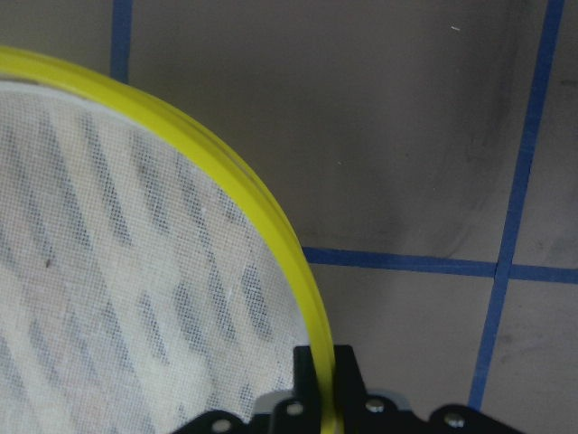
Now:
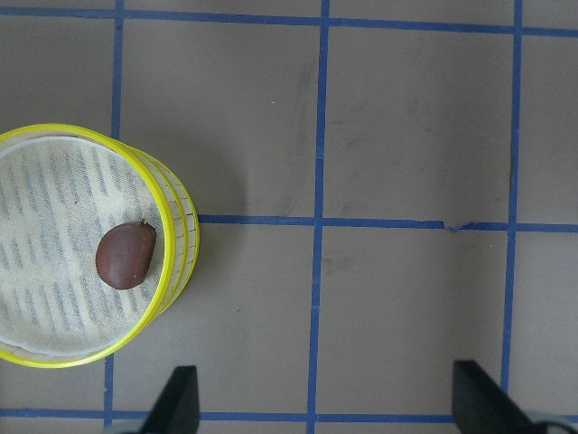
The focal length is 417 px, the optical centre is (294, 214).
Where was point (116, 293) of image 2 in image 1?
out of view
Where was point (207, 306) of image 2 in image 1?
hidden
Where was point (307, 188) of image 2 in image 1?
[494, 209]
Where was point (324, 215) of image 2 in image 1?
[515, 260]
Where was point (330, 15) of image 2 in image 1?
out of view
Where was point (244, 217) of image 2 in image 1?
[372, 256]
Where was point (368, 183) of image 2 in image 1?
out of view
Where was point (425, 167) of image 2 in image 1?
out of view
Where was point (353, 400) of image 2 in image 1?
out of view
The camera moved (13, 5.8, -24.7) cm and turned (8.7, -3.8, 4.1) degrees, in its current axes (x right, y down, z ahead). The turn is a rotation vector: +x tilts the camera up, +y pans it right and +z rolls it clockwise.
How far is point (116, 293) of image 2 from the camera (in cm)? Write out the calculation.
Same point in image 1: out of view, so can't triangulate
Estimated depth ≈ 41.5 cm
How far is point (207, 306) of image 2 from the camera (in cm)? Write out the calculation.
Same point in image 1: hidden, so can't triangulate
Estimated depth ≈ 50.1 cm
